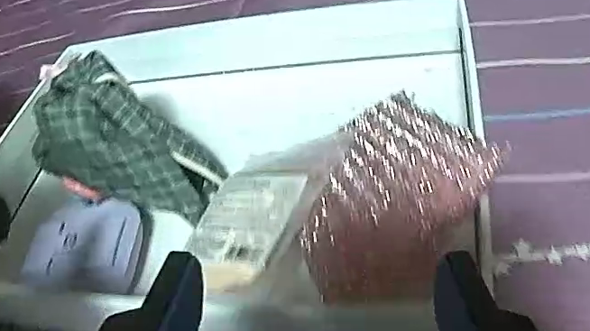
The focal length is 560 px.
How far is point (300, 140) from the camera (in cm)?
29.3
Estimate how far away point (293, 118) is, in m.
0.308
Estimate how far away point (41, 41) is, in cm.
48.7
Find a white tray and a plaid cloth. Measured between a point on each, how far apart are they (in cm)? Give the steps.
White tray: at (269, 81), depth ≈ 33.9 cm
Plaid cloth: at (98, 134), depth ≈ 24.2 cm
Offset across the image ≈ 7.8 cm
Depth offset = 33.9 - 24.2 = 9.7 cm
Distance = √(offset across the image² + depth offset²) = √(7.8² + 9.7²) = 12.4 cm
